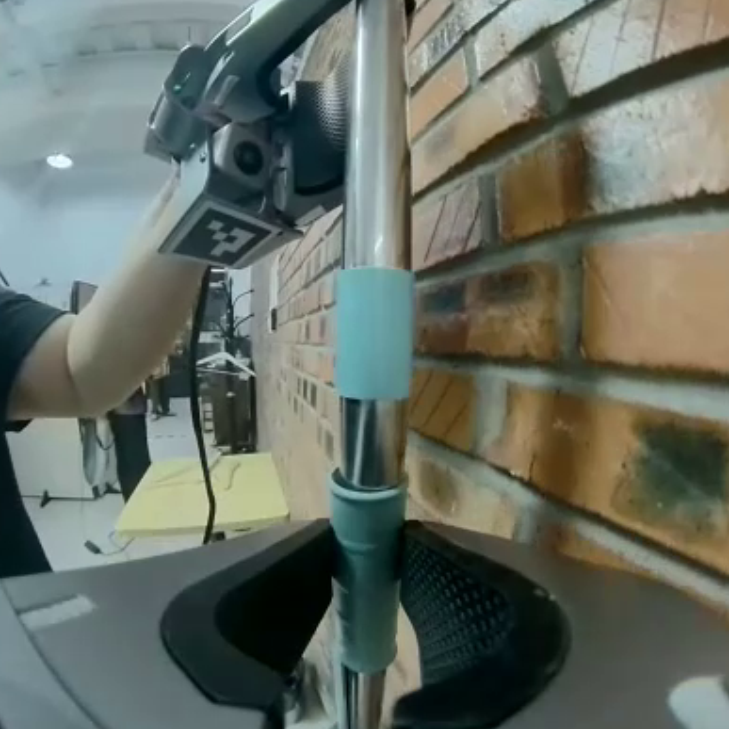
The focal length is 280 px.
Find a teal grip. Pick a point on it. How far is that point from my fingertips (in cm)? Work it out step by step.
Where the fingertips would meet: at (348, 519), depth ≈ 10.7 cm
Teal grip: at (373, 300), depth ≈ 8.3 cm
Ahead = object depth - fingertip depth = 8.3 - 10.7 = -2.4 cm
Right of the fingertips ≈ 0.9 cm
Down from the fingertips ≈ -7.8 cm
Straight-line distance = √(ahead² + right² + down²) = √((-2.4)² + 0.9² + (-7.8)²) = 8.2 cm
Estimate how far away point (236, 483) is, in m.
1.140
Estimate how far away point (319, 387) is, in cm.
49.7
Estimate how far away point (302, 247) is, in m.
0.616
